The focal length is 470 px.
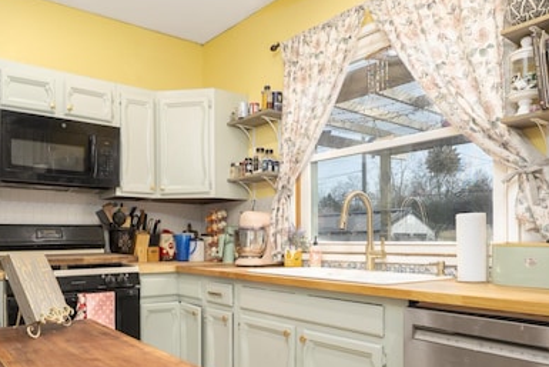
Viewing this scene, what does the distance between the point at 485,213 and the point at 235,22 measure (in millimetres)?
2533

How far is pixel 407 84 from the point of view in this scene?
112 inches

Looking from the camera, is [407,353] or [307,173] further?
[307,173]

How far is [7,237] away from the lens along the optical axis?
2855 millimetres

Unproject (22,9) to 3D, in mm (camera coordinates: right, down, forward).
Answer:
(-1827, -1258, 3273)

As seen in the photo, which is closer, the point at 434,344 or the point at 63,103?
the point at 434,344

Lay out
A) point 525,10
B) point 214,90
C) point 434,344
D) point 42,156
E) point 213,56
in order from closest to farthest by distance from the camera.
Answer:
point 434,344 < point 525,10 < point 42,156 < point 214,90 < point 213,56

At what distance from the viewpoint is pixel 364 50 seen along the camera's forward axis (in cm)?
300

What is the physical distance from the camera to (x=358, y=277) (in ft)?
7.72

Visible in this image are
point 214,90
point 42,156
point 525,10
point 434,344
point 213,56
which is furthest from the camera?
point 213,56

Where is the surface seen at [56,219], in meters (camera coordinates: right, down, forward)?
(-1.59, 0.26, 3.22)

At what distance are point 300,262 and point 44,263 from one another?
5.78 feet

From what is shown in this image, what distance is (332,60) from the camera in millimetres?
3079

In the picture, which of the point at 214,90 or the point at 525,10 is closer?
the point at 525,10

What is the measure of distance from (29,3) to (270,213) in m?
2.33

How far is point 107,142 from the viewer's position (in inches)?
124

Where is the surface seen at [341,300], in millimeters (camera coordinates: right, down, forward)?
(286, 520, 2108)

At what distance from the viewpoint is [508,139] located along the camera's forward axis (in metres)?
2.21

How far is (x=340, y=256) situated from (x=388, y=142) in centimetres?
74

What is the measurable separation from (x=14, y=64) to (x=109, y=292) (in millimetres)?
1547

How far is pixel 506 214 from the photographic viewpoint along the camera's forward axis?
7.52ft

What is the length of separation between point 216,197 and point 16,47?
1.80 metres

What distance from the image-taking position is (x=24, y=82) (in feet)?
9.36
